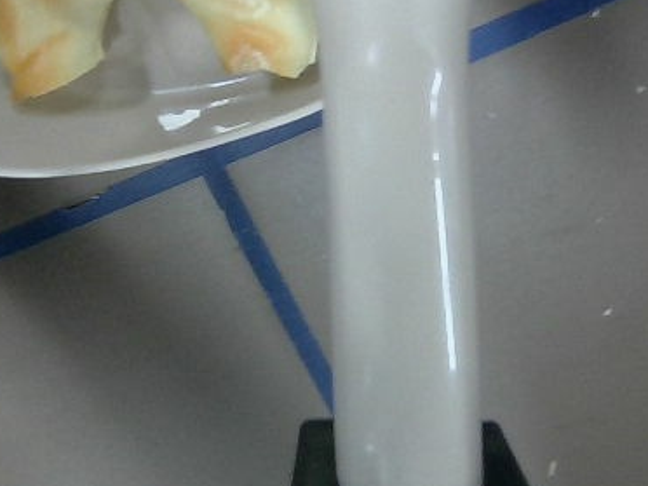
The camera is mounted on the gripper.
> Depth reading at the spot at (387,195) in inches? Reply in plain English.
I'd say 4.8 inches.
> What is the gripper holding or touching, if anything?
It appears to be holding a smooth, shiny white rod-like object between its dark fingers.
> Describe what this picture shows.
A shiny white rod-like object sits between dark gripper fingers above a grey surface with blue lines, with part of a pale plate holding golden, pastry-like items at the top left.
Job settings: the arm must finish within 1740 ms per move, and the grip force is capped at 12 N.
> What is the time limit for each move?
The time limit for each move is 1740 ms.
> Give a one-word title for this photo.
Tabletop
